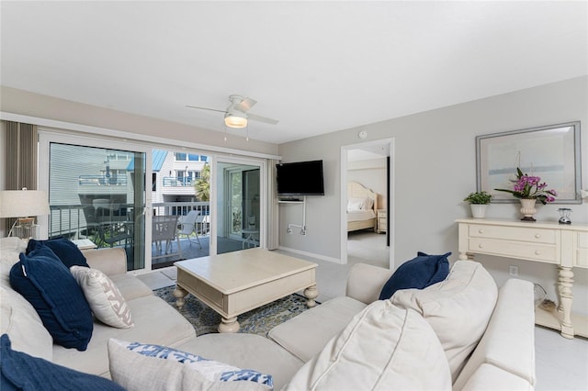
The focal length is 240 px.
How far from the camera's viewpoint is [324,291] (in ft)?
9.77

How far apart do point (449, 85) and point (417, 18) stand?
1252 mm

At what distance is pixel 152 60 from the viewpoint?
6.74 feet

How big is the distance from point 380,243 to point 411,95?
12.9ft

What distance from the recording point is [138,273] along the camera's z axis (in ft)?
11.4

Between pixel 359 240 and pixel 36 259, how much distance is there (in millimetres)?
5949

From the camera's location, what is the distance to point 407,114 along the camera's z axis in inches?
134

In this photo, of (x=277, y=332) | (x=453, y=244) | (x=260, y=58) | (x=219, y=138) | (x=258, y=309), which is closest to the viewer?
(x=277, y=332)

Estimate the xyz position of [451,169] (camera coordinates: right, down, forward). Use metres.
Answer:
(2.01, -0.33, 3.07)

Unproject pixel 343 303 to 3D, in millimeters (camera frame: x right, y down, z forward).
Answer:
(347, 761, 1701)

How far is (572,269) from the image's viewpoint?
2.32 metres

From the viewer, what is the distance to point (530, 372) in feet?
2.10

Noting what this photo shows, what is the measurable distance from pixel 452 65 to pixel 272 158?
3.54 metres

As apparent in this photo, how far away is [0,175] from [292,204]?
399cm

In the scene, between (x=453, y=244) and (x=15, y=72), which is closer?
(x=15, y=72)

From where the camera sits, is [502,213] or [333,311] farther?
[502,213]

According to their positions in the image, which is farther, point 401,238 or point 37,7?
point 401,238

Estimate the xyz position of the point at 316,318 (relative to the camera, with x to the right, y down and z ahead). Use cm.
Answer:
(14, 76, 149)

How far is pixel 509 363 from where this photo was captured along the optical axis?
66cm

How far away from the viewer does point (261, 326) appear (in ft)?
7.09

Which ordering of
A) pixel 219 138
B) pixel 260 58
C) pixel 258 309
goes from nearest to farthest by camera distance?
pixel 260 58, pixel 258 309, pixel 219 138

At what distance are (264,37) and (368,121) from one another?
244cm

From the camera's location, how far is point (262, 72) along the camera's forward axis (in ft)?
7.33
